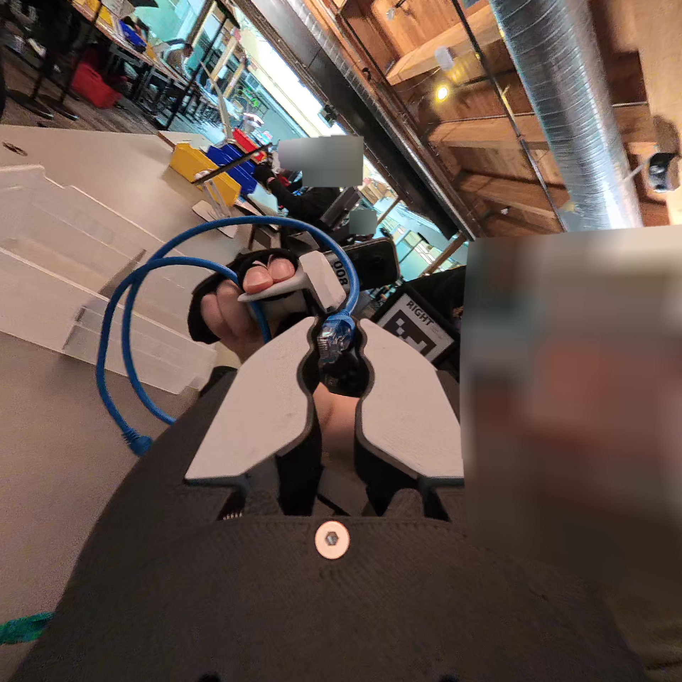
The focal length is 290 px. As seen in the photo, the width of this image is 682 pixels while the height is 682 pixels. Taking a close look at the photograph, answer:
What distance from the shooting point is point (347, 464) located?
0.666 metres

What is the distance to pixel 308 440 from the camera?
7.5cm

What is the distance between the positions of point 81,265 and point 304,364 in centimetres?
52.9

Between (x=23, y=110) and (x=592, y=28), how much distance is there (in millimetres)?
3930

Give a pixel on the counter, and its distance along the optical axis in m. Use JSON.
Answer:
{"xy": [55, 480], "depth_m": 0.248}

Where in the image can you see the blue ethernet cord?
(126, 318)

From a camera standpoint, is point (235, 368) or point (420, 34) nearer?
point (235, 368)

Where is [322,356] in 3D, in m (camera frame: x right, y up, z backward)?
(-0.009, -0.007, -0.137)

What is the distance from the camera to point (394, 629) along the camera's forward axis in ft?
0.133

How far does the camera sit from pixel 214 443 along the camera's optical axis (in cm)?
7.1

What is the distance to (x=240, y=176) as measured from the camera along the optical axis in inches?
67.69

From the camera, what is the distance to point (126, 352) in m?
0.217

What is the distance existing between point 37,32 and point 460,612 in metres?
5.102

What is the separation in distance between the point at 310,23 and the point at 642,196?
198.79 inches

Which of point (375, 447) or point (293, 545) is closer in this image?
point (293, 545)

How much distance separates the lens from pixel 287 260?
18.4cm

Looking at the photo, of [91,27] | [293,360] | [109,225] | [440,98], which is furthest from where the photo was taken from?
[440,98]

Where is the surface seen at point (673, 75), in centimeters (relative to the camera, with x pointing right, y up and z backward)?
(199.7, 159.4, -171.8)

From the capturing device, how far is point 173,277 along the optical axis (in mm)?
489
